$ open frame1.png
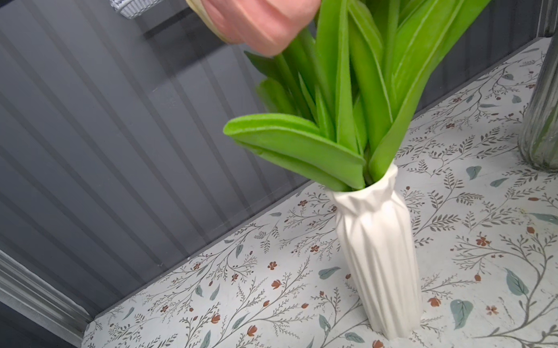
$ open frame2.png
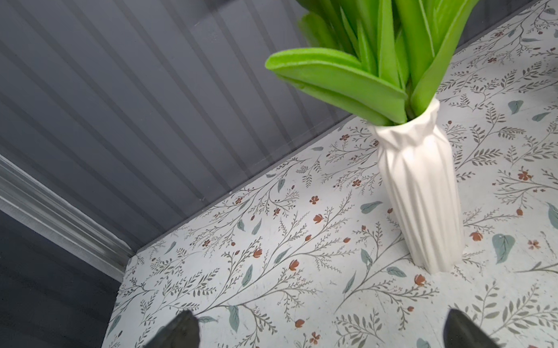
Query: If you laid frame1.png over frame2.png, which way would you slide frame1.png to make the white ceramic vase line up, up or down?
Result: Up
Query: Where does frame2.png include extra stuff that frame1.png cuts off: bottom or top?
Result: Bottom
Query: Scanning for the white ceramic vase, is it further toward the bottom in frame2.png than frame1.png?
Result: No
